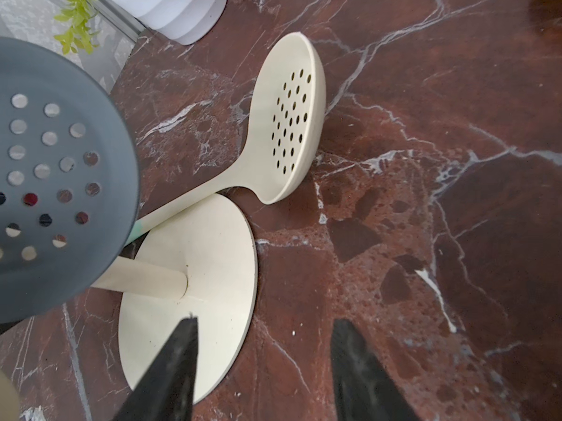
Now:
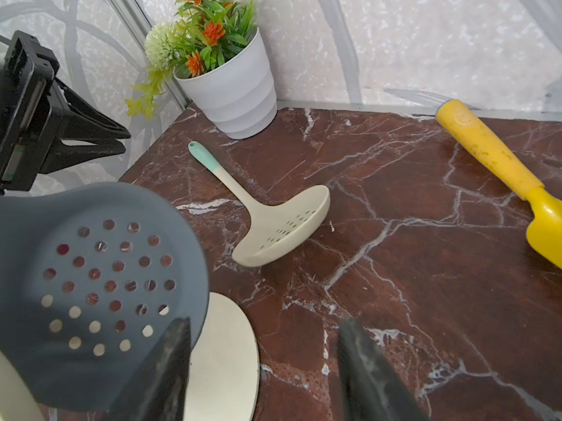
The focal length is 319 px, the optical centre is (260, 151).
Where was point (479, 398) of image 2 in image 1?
[498, 180]
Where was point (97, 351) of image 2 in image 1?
[27, 256]
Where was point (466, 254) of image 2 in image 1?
[459, 42]
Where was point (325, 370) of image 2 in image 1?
[323, 219]
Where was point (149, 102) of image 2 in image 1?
[83, 31]
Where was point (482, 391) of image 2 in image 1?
[500, 171]
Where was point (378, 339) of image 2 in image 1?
[374, 167]
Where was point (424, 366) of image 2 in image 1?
[430, 173]
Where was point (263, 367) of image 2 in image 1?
[259, 241]
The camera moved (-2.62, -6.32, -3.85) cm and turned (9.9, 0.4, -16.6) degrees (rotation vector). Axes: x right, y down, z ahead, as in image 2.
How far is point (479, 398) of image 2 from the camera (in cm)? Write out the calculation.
Match in image 1: (498, 180)
Lens distortion: small, but non-square pixels can throw off triangulation
Depth by eye ≈ 18.3 cm
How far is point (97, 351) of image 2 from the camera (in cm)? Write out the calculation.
Match in image 1: (27, 256)
Lens distortion: small, but non-square pixels can throw off triangulation
Depth by eye ≈ 16.5 cm
